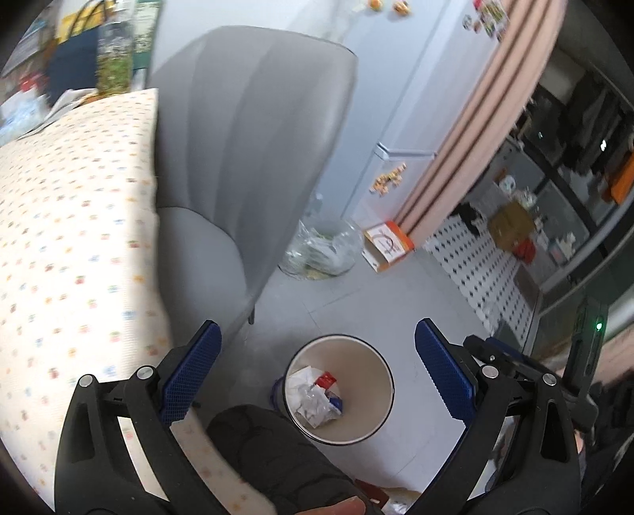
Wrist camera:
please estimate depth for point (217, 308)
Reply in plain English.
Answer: Seen from the camera, point (217, 308) lies at a depth of 436 mm.
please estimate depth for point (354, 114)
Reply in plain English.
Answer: Seen from the camera, point (354, 114) lies at a depth of 831 mm.
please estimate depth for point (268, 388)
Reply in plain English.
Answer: Seen from the camera, point (268, 388) lies at a depth of 741 mm.
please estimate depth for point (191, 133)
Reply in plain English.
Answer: Seen from the camera, point (191, 133) lies at a depth of 438 mm.
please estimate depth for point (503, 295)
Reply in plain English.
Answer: Seen from the camera, point (503, 295) lies at a depth of 1488 mm.
